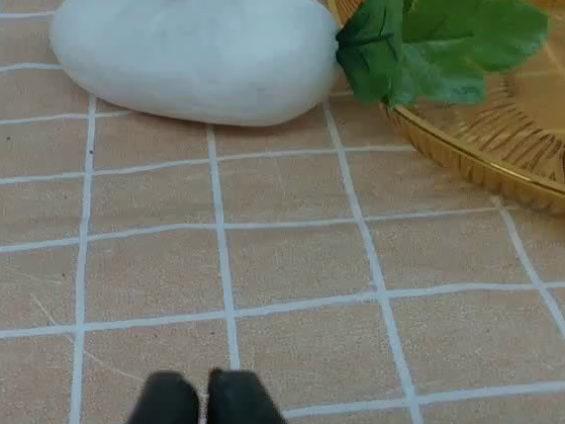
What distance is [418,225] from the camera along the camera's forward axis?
1.014ft

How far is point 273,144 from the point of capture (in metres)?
0.34

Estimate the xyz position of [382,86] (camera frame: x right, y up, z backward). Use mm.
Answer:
(35, 44, -326)

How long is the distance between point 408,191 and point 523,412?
9.3cm

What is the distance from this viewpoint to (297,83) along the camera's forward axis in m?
0.33

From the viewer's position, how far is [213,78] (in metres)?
0.32

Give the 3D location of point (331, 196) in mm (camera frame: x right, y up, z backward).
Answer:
(17, 5, -320)

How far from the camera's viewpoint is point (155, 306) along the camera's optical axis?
28.0 centimetres

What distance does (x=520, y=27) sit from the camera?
32.8cm

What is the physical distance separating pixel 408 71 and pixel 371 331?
0.10 m

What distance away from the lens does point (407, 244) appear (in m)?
0.30

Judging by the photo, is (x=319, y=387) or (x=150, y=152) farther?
(x=150, y=152)

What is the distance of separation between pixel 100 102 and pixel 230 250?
0.332 ft

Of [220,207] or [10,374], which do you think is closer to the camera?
[10,374]

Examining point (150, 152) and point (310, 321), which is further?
point (150, 152)

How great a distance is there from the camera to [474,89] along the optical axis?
335 mm

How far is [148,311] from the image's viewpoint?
0.914ft

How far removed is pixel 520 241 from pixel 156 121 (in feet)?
0.46

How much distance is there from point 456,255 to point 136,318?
103mm

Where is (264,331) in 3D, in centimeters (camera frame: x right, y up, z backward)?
(-0.5, -3.6, -27.4)

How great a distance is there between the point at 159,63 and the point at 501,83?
0.442ft
